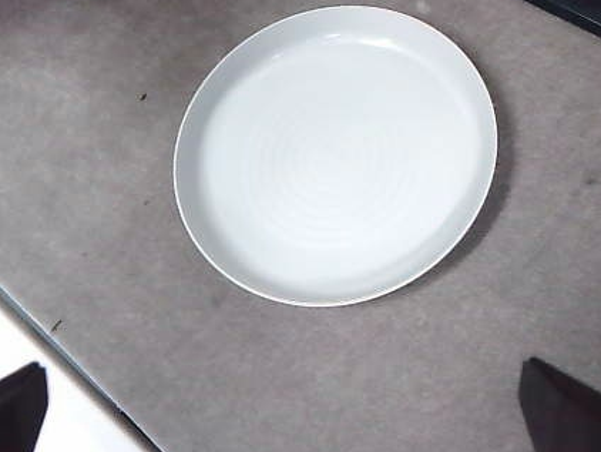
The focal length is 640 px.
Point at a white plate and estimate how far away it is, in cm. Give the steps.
Location: (336, 150)
Edges: (175, 156), (494, 156)
Size in pixels = 494 - 175 = 319 px
Physical size ≈ 18.3 cm
Depth = focal length · physical size / size in pixels = 640 · 18.3 / 319 = 36.7 cm
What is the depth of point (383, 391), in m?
0.329
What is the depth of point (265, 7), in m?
0.426
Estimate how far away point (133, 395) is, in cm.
36.4
